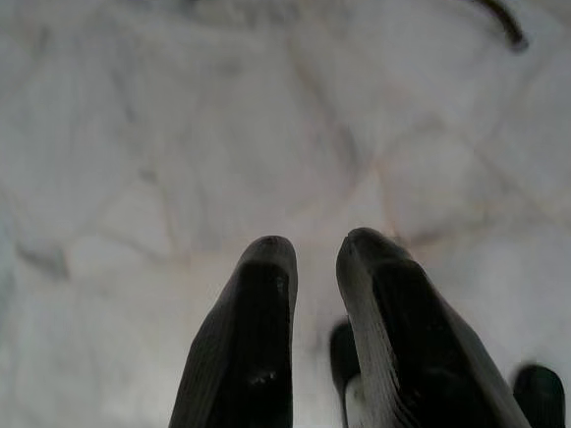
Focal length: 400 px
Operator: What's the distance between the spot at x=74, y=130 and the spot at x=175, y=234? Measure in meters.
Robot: 0.339m
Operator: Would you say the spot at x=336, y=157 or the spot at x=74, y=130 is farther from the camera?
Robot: the spot at x=74, y=130
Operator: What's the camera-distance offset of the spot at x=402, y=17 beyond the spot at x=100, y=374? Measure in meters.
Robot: 0.161m
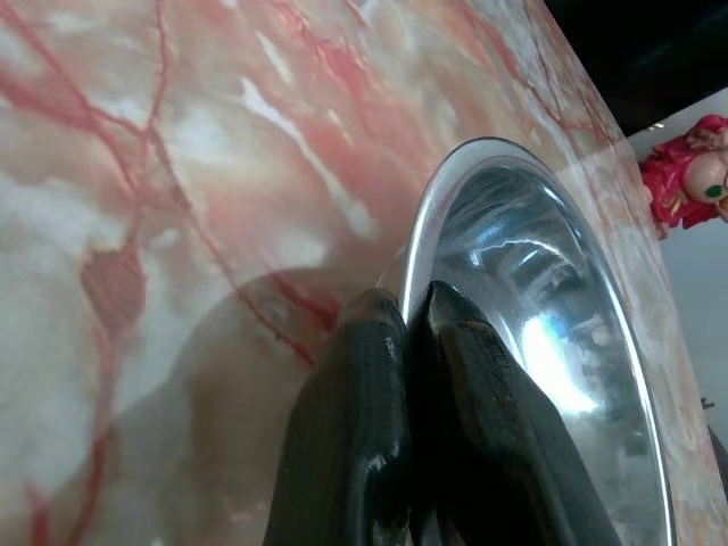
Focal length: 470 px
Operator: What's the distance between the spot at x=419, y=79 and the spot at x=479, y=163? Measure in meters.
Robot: 0.163m
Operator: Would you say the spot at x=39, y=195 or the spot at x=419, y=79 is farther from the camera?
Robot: the spot at x=419, y=79
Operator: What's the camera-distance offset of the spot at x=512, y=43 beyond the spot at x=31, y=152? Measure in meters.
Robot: 0.347m
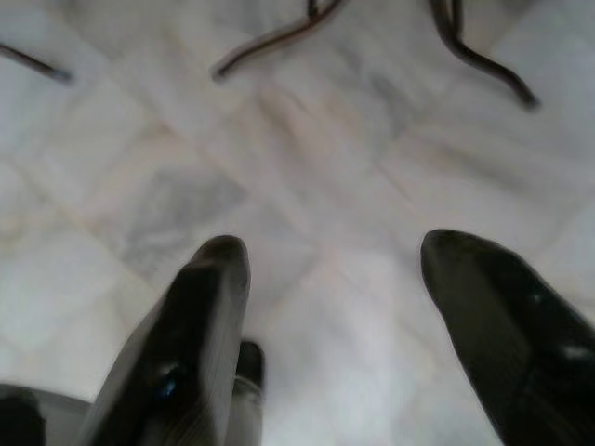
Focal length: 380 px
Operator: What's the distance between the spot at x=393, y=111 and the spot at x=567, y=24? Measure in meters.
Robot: 0.464m
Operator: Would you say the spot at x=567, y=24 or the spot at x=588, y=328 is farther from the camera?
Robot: the spot at x=567, y=24
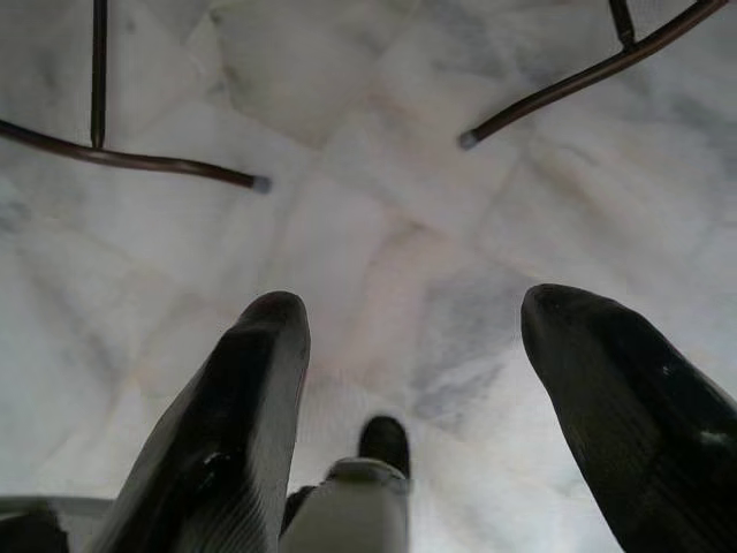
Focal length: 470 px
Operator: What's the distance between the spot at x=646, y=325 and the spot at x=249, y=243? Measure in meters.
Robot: 0.671m
